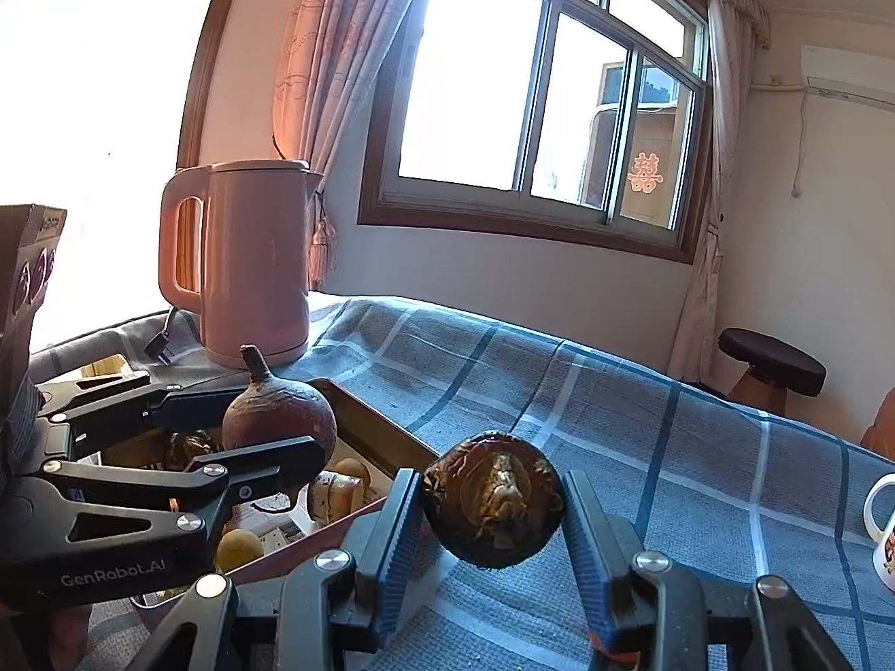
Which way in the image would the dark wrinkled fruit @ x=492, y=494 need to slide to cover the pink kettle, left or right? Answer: Left.
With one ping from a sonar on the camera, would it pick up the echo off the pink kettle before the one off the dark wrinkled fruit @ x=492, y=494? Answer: No.
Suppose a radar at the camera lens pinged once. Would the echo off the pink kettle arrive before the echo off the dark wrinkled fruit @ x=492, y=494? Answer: No.
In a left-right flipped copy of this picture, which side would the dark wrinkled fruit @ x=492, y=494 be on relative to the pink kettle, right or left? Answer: Left.
